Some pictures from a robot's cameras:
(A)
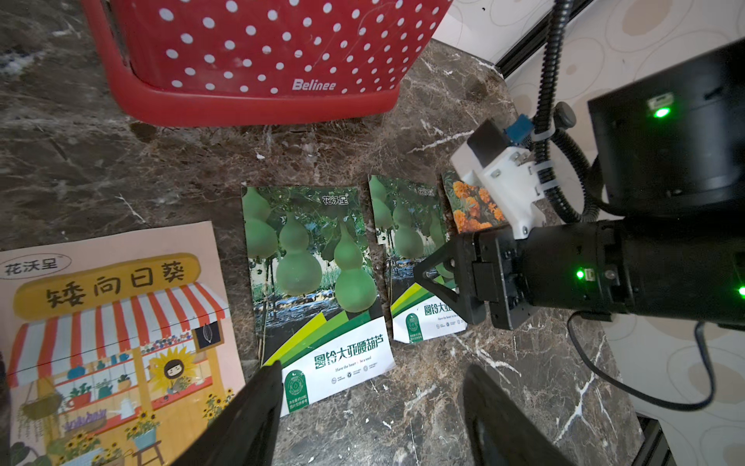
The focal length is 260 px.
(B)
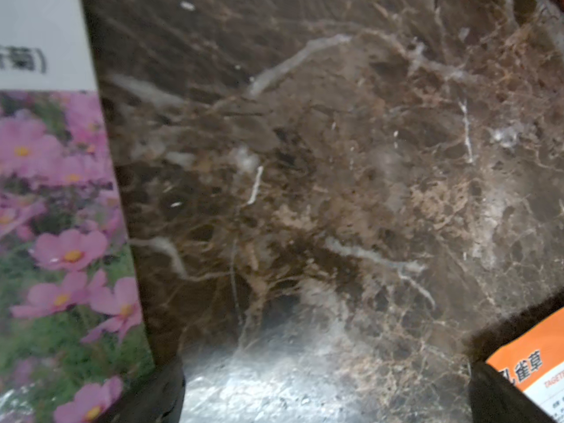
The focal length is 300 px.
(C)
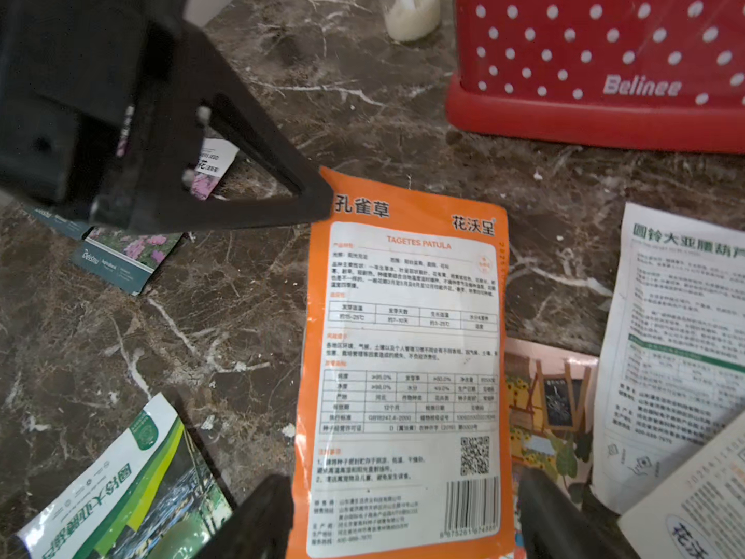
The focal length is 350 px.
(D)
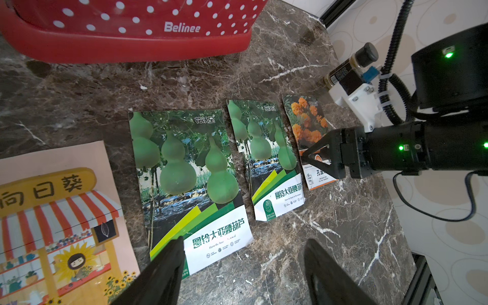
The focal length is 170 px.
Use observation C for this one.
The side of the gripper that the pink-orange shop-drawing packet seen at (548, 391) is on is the right.
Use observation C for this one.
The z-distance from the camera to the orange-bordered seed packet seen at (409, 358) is 16.6 centimetres.
